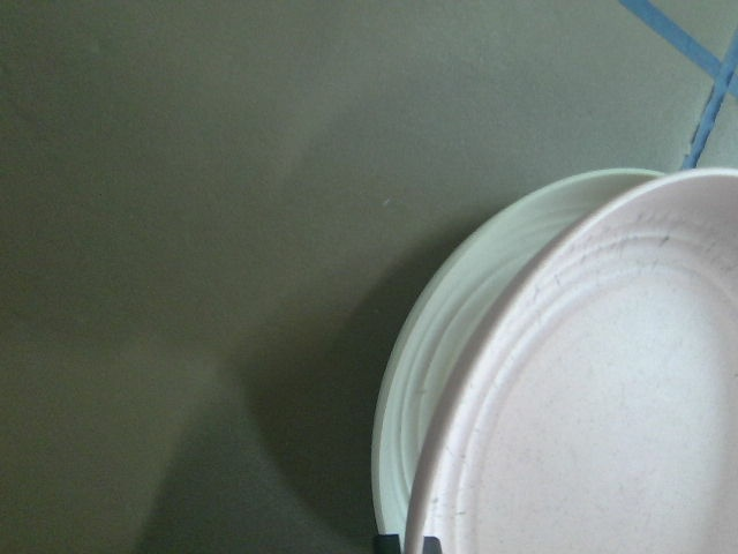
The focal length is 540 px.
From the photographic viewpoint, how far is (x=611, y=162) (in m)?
0.26

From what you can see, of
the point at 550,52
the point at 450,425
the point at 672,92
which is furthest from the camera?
the point at 672,92

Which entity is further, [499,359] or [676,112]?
[676,112]

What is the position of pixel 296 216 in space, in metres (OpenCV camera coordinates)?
(-0.028, -0.025, 0.207)

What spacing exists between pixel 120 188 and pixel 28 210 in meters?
0.03

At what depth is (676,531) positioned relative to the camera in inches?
8.65

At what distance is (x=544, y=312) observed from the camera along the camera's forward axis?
198mm

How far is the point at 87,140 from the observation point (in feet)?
0.59

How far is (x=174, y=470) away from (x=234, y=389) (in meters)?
0.04

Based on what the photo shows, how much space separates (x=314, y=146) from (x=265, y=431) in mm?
113

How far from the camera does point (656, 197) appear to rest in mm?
191

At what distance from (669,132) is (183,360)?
0.825 ft

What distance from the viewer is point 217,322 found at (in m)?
0.20

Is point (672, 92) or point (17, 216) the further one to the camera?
point (672, 92)

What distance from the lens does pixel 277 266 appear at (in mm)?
206

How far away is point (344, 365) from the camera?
0.720ft

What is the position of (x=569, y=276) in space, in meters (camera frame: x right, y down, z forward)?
(0.073, -0.001, 0.198)

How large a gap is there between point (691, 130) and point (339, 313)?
0.674 ft

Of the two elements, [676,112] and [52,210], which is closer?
[52,210]

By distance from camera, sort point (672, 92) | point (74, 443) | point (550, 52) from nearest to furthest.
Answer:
point (74, 443) < point (550, 52) < point (672, 92)

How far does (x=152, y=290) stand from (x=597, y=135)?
206 millimetres

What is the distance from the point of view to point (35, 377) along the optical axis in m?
0.18

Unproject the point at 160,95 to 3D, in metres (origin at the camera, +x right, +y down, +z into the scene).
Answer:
(-0.072, -0.064, 0.186)
